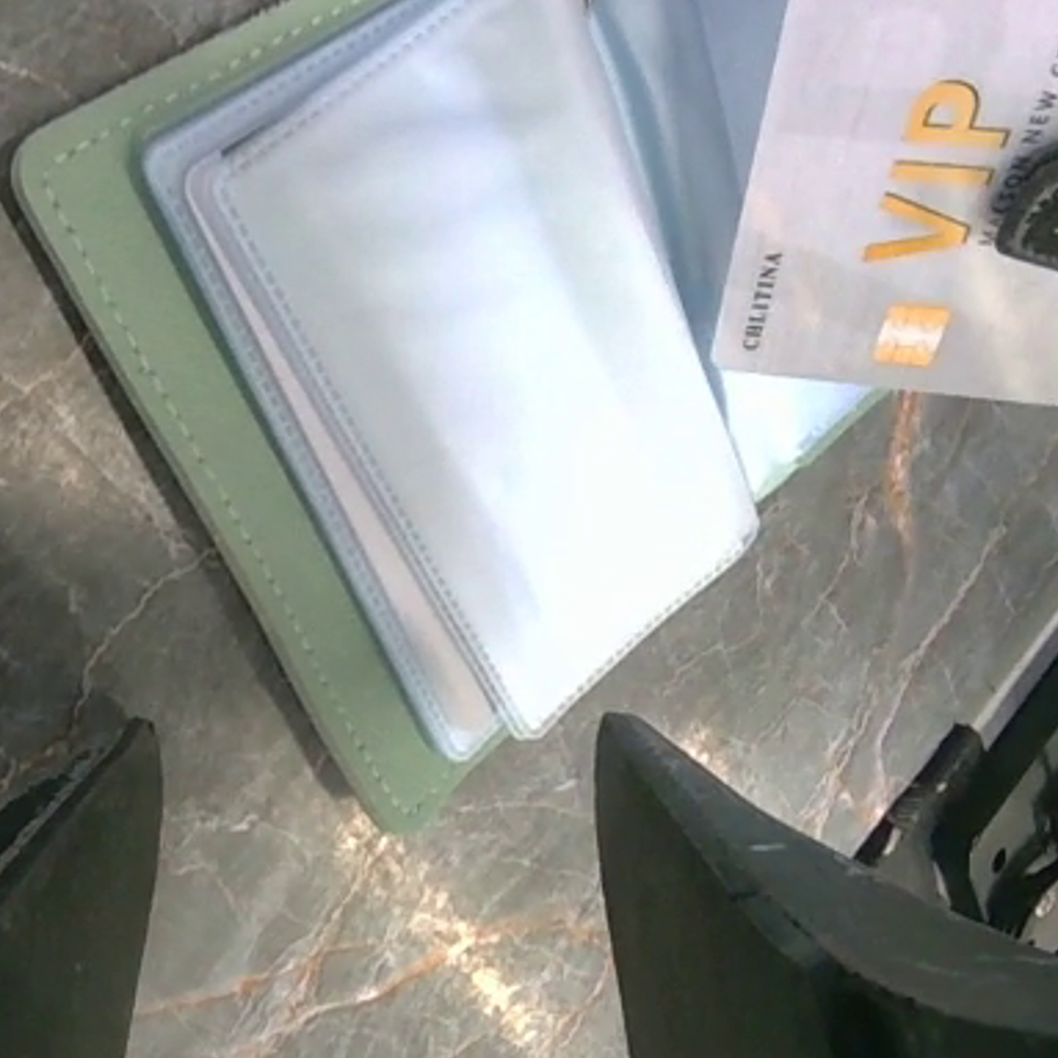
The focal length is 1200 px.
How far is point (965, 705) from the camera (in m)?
0.275
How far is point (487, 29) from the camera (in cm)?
14.8
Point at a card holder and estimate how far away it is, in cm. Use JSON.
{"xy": [424, 214], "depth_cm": 14.7}
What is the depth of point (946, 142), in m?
0.144
